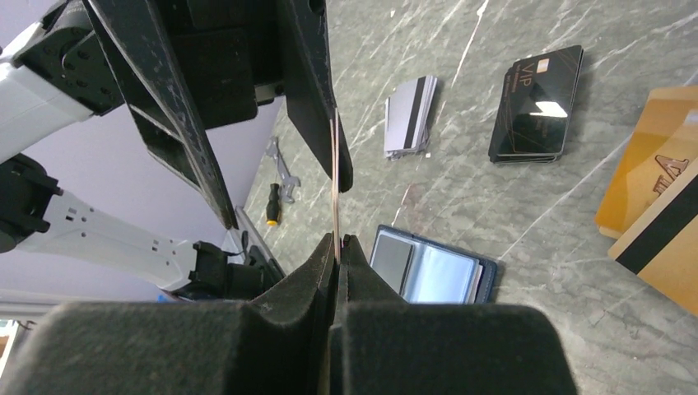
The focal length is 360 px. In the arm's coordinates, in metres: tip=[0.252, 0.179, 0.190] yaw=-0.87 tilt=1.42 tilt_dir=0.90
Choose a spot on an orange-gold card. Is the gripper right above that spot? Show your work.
Orange-gold card: at (663, 146)
Going straight down, the gripper lands at: (554, 292)
Gap right in the picture ≈ 0.087 m
Gap up in the picture ≈ 0.072 m
Picture right, in the arm's axes = (cos(yaw), sin(yaw)) = (cos(-0.87), sin(-0.87)) = (0.645, -0.764)
Picture up, in the arm's axes = (-sin(yaw), cos(yaw)) = (0.764, 0.645)
Move = gap right × picture right + gap up × picture up = 0.087 × (0.645, -0.764) + 0.072 × (0.764, 0.645) = (0.111, -0.020) m
Goal = tip + move = (0.252, 0.179) + (0.111, -0.020) = (0.363, 0.159) m
Distance to move = √(0.111² + (-0.020)²) = 0.113 m
Lined up (within 0.02 m)? 0.113 ≥ 0.02, so no
